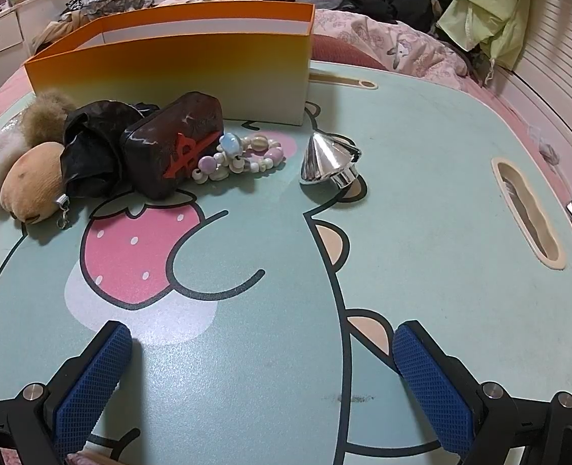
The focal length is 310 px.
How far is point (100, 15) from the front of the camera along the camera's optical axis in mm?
1004

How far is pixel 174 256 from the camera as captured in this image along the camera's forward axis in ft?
0.452

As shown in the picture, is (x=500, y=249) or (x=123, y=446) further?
(x=500, y=249)

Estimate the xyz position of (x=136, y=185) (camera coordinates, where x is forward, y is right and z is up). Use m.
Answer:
(0.159, -0.081, 0.026)

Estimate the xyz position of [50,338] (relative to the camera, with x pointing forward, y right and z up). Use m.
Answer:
(0.106, -0.104, -0.047)

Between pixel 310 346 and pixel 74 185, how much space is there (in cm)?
14.4

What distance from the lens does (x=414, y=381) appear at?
0.092 metres

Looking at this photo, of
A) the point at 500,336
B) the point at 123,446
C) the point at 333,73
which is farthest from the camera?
the point at 333,73

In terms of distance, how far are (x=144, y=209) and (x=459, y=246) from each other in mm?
167

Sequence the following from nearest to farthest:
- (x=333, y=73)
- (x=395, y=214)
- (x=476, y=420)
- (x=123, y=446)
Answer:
1. (x=476, y=420)
2. (x=123, y=446)
3. (x=395, y=214)
4. (x=333, y=73)

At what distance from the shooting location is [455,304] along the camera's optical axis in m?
0.127

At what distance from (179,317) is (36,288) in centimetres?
8.3

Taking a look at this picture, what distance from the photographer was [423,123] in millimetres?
226

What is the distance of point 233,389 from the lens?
102 millimetres

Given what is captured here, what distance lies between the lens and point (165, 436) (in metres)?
0.089

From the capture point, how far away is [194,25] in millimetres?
256

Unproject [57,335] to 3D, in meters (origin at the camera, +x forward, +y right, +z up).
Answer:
(0.108, -0.100, -0.045)

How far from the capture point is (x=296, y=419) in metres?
0.096

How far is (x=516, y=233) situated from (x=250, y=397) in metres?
0.174

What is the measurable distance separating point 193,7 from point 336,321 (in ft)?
0.995

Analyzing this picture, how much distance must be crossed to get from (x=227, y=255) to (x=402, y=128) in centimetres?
16.3

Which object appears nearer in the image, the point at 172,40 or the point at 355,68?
the point at 172,40

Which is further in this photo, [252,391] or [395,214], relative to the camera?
[395,214]
